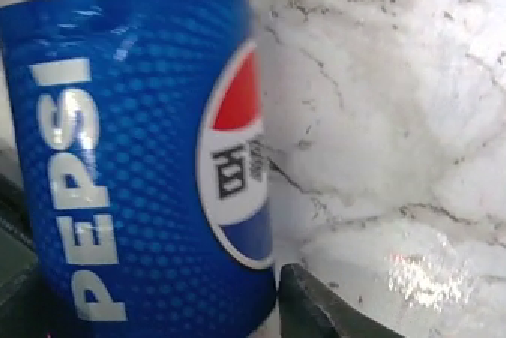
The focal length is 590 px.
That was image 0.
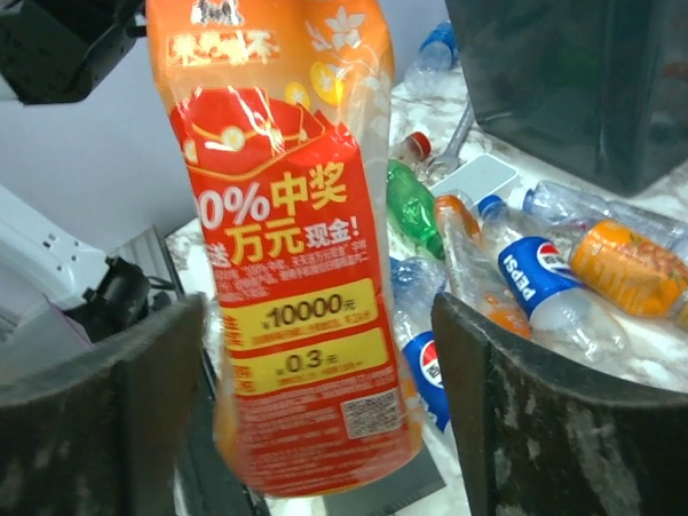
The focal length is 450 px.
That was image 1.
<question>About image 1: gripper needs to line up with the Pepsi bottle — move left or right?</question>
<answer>Right.</answer>
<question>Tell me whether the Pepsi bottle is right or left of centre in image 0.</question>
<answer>Left.</answer>
